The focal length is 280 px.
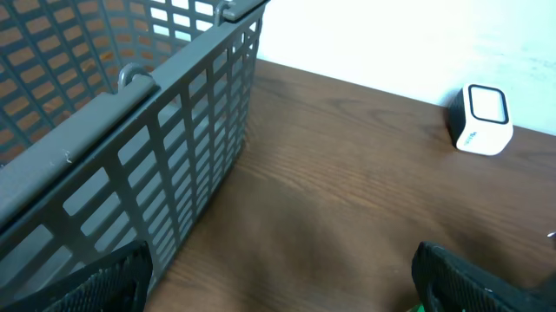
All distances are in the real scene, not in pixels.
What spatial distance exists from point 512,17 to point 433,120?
0.213 m

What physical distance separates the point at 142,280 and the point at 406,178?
46.3cm

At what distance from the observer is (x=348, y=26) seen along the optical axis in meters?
0.578

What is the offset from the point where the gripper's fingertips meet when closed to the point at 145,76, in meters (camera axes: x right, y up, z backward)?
(-0.064, 0.072, -0.041)

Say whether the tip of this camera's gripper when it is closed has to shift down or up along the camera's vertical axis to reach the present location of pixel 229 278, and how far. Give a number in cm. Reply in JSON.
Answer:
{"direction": "down", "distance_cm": 11.5}

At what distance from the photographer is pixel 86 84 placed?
41.2cm

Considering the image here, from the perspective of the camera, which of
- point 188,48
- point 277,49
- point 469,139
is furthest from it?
point 277,49

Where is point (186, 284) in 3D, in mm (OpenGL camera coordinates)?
(-111, -152, -332)

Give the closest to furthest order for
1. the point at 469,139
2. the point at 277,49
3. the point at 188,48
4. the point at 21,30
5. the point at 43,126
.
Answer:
the point at 188,48 < the point at 21,30 < the point at 43,126 < the point at 469,139 < the point at 277,49

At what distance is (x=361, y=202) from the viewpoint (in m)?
0.437

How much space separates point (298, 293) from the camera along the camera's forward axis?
1.113ft

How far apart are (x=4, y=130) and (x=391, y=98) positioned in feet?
2.162

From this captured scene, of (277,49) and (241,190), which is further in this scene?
(277,49)

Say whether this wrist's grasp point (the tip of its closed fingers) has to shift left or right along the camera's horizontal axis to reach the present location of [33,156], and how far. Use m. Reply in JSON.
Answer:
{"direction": "left", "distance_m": 0.086}

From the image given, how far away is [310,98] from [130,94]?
49.8 centimetres

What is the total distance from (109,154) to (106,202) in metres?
0.049

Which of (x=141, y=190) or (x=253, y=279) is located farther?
(x=253, y=279)

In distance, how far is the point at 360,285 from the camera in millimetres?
353

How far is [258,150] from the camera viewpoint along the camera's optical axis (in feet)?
1.594

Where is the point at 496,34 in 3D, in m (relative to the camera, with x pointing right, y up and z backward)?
(0.396, 0.225, -0.512)

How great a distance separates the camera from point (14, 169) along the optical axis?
3.66 inches

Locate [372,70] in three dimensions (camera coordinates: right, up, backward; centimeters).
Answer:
(20.5, 19.2, -62.7)

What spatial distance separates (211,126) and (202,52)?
0.324 feet

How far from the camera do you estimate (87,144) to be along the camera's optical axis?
108 millimetres

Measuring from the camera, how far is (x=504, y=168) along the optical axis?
519mm

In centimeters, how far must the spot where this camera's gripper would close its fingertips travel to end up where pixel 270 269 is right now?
28.1

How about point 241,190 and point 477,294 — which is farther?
point 241,190
